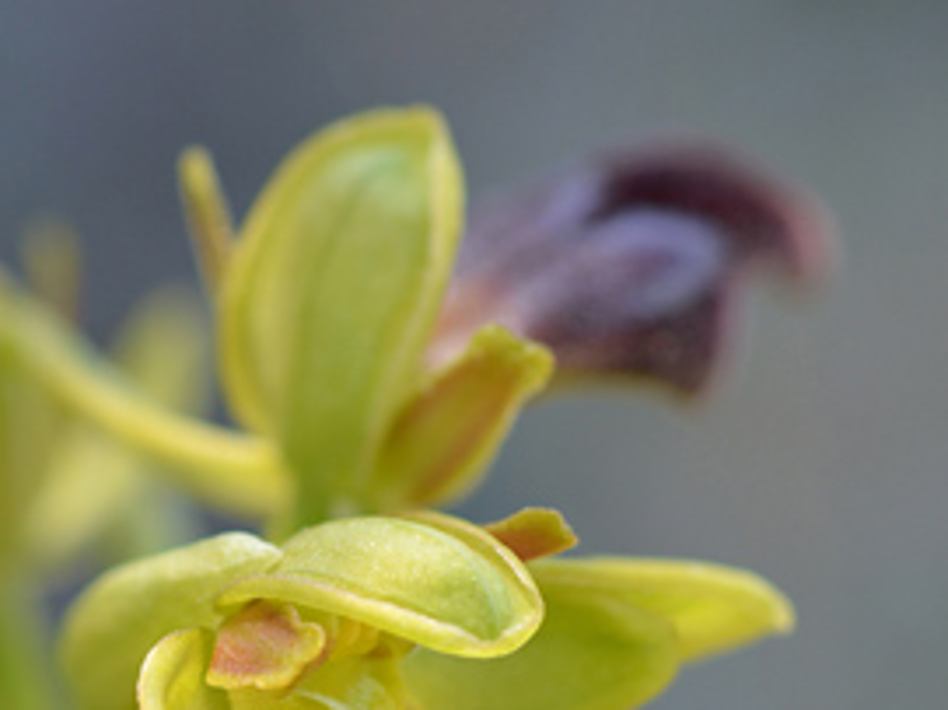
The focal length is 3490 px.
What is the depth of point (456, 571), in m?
0.08
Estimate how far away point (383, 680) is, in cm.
8.7
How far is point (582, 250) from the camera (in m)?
0.10
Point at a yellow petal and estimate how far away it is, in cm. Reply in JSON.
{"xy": [407, 582], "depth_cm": 8.2}
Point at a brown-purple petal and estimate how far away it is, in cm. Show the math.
Position in the image: (631, 260)
Edge pixels: (446, 302), (827, 222)
Size in pixels = √((827 - 446)² + (302 - 222)²) = 389 px
Physical size ≈ 1.1 cm
Distance from the camera = focal length × physical size / size in pixels = 3490 × 1.1 / 389 = 9.9 cm
